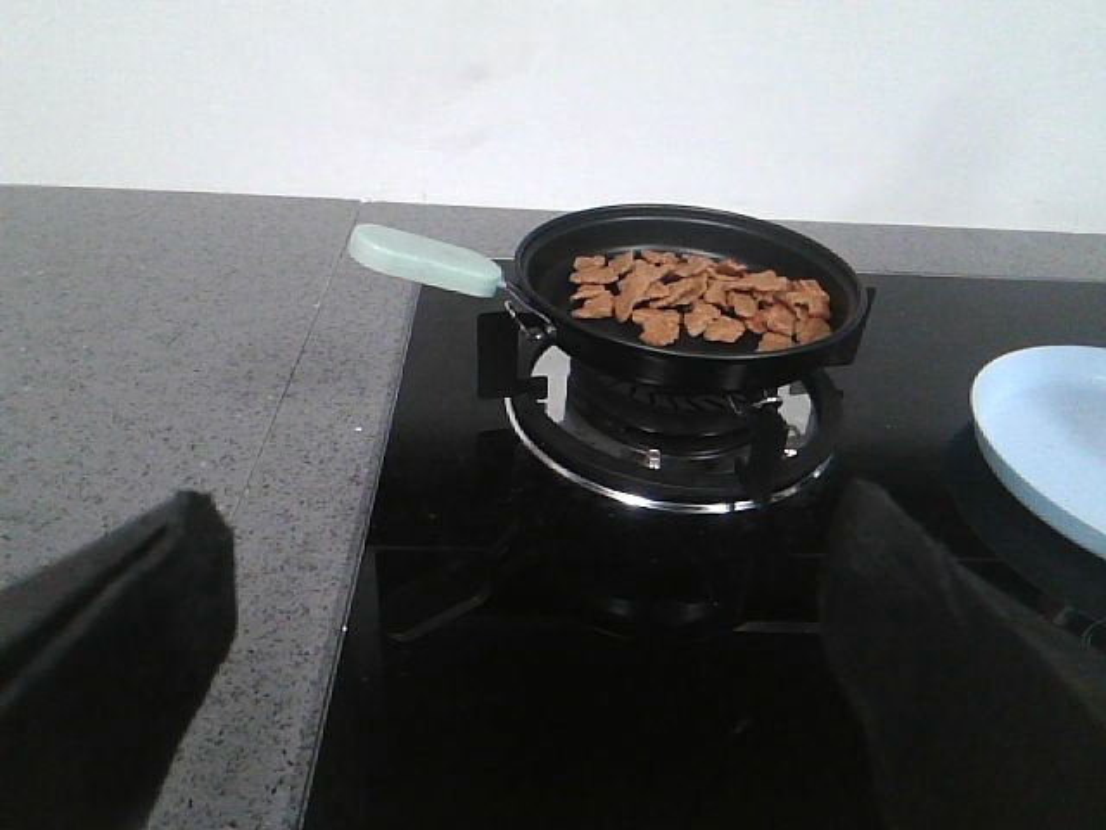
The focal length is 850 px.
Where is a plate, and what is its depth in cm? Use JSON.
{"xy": [1039, 398], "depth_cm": 47.5}
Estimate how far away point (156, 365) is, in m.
0.472
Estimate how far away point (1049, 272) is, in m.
0.647
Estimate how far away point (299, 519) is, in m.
0.380
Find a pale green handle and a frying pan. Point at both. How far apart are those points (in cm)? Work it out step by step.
Pale green handle: pixel (393, 251), depth ≈ 34.2 cm
Frying pan: pixel (697, 363), depth ≈ 34.3 cm
Difference across the image ≈ 13.1 cm
Depth difference = 34.3 − 34.2 = 0.1 cm
Total distance = √(difference across the image² + depth difference²) = √(13.1² + 0.1²) = 13.1 cm
